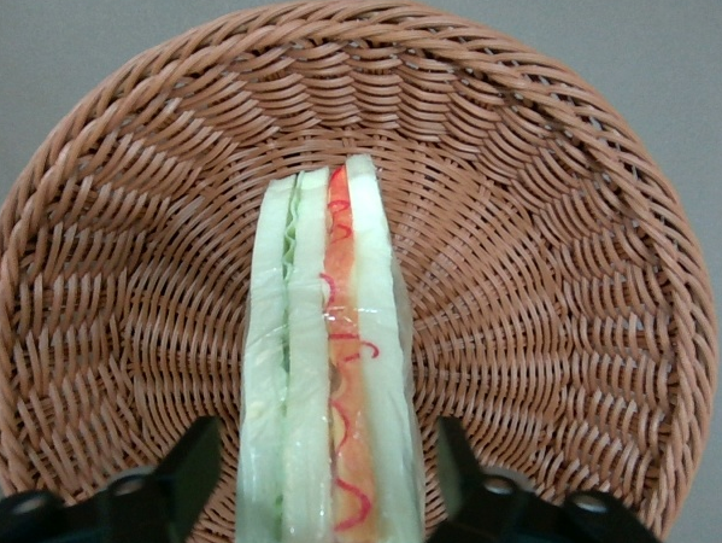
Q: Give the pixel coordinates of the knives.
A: Not in the image.
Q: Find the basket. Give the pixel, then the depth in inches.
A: (556,227), 8.2 inches
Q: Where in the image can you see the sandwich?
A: (328,373)
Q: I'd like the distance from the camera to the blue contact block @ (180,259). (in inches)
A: Blue contact block not visible.
